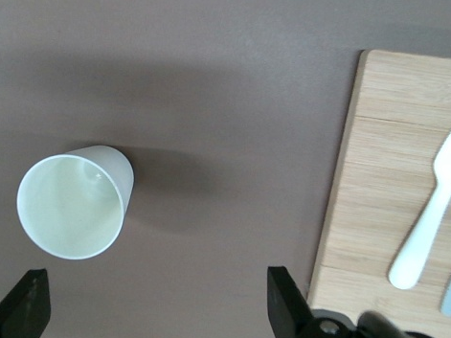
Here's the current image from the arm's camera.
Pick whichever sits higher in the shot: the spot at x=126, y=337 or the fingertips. the fingertips
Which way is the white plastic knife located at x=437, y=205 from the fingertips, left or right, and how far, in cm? right: 21.6 cm
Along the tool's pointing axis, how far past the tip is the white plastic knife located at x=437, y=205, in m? 0.127 m
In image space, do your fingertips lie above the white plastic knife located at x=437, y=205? no
